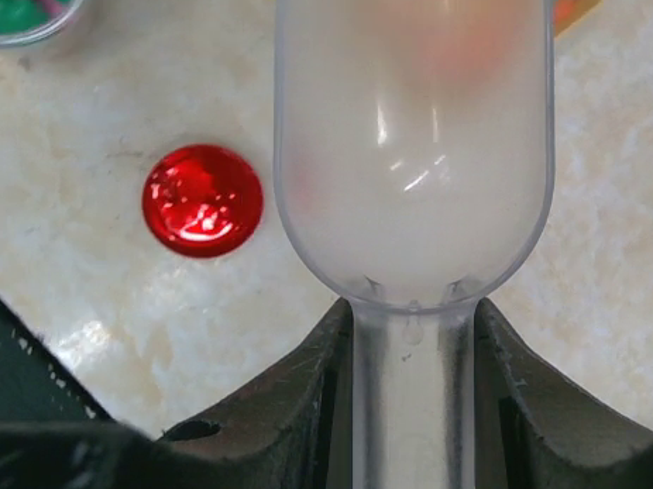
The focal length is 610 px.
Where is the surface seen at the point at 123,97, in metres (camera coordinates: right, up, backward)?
(-0.105, 0.078, -0.343)

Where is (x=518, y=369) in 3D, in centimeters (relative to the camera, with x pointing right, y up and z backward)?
(3.0, -2.0, -9.2)

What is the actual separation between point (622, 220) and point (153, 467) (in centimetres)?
50.8

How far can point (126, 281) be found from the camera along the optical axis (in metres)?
0.36

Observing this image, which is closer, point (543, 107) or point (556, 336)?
point (543, 107)

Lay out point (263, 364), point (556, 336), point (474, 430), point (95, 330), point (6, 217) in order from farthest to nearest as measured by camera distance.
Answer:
1. point (556, 336)
2. point (263, 364)
3. point (95, 330)
4. point (6, 217)
5. point (474, 430)

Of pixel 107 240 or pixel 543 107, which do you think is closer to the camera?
pixel 543 107

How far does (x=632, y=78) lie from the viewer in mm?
449

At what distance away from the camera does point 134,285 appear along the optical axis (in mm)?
367

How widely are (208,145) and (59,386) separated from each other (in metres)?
0.15

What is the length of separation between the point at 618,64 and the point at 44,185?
39.9 centimetres

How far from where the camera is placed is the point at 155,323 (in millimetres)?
375

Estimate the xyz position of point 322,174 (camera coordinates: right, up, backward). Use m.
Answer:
(0.000, 0.014, -0.126)

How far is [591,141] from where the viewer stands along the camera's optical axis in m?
0.45

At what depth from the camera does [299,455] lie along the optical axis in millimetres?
67

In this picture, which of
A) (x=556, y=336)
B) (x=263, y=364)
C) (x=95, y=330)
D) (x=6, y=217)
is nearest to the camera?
(x=6, y=217)

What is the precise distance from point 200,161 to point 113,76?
6.1 cm

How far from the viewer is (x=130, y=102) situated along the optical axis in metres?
0.34

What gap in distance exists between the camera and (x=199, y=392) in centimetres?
39.3

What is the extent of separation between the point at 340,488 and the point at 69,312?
0.30 meters

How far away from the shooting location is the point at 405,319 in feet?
0.40

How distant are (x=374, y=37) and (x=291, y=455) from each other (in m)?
0.09
